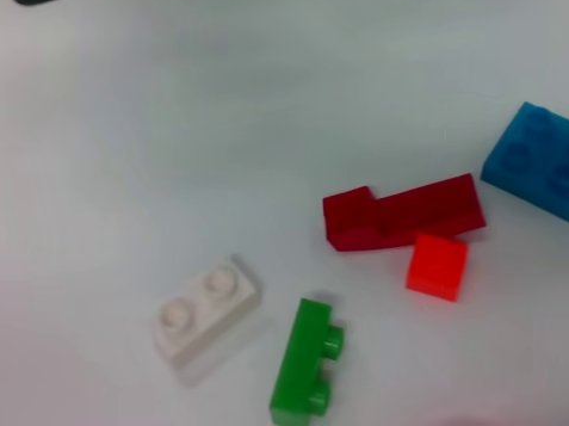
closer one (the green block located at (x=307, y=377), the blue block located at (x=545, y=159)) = the green block
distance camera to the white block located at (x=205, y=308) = 216 mm
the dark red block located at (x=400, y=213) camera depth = 226 mm
